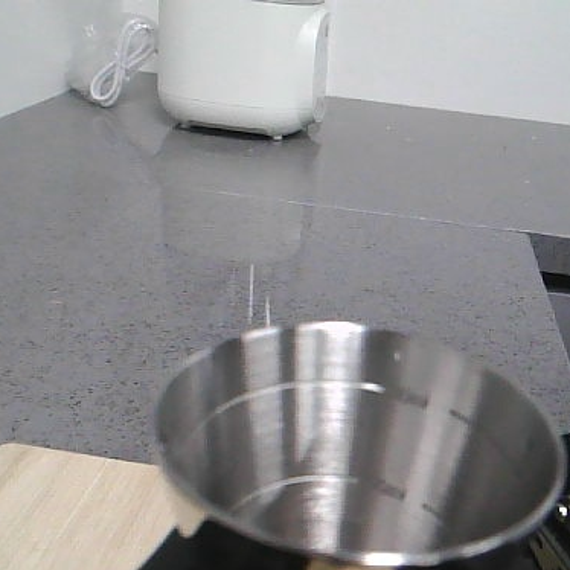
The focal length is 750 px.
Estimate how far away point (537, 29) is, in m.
1.180
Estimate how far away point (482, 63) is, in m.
1.209
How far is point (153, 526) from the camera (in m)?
0.306
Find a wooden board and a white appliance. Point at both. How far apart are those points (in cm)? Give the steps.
Wooden board: at (43, 532), depth ≈ 29.6 cm
White appliance: at (240, 61), depth ≈ 89.1 cm
Gap across the image ≈ 40.0 cm
Depth gap = 89.1 − 29.6 = 59.5 cm
Straight-line distance = √(gap across the image² + depth gap²) = √(40.0² + 59.5²) = 71.7 cm
